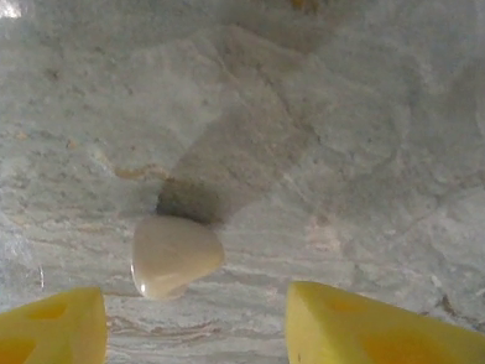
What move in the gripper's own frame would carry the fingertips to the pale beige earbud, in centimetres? 0.4 left, 0.7 up, 0.8 forward
